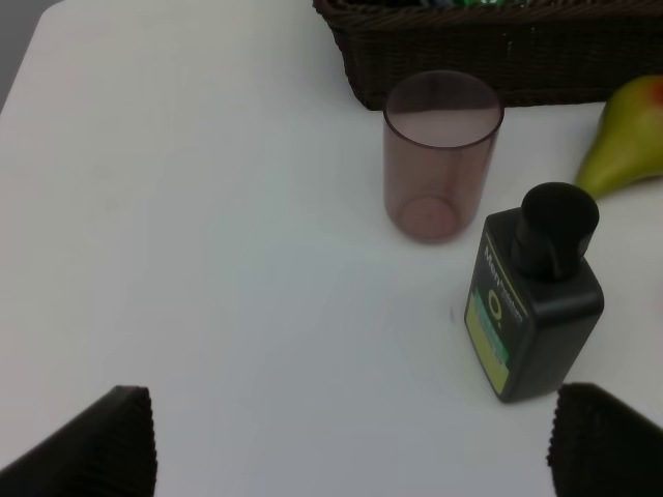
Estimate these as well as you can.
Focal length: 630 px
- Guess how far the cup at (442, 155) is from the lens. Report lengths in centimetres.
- About 34 cm.
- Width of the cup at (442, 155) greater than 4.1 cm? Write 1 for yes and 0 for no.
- 1
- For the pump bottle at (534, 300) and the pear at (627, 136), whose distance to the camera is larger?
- The pear.
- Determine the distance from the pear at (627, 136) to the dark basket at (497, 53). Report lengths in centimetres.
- About 10 cm.
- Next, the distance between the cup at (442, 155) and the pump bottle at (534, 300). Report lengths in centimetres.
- About 10 cm.
